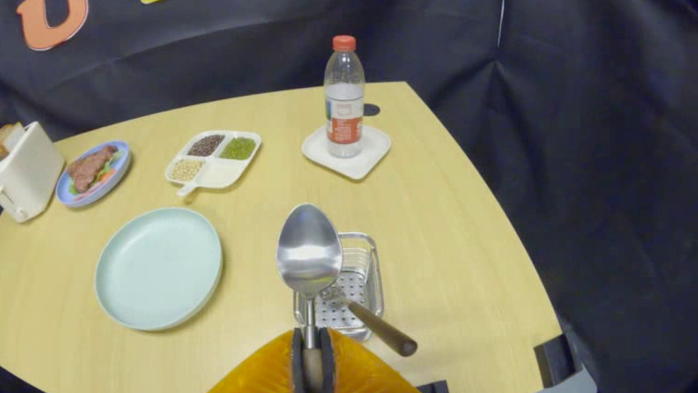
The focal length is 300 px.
Please compare the spot at pixel (391, 343) and the spot at pixel (172, 189) and say which is nearer to the camera. Reply in plain English.
Answer:
When the spot at pixel (391, 343) and the spot at pixel (172, 189) are compared by distance to the camera, the closer is the spot at pixel (391, 343).
Find the distance between the spot at pixel (488, 105) and the camera. [inches] Reply in plain English.
Answer:
The camera's distance to the spot at pixel (488, 105) comes out to 37.0 in.
Verify: the spot at pixel (451, 196) has smaller depth from the camera than the spot at pixel (173, 260). Write 1 for yes and 0 for no.
Answer:
0
Tell me the distance between the camera and the spot at pixel (239, 162). [inches] Reply in plain English.
Answer:
The distance from the camera to the spot at pixel (239, 162) is 19.9 in.
What's the camera depth reading for the spot at pixel (358, 183), in inches? Reply in plain English.
Answer:
The estimated depth of the spot at pixel (358, 183) from the camera is 19.0 in.
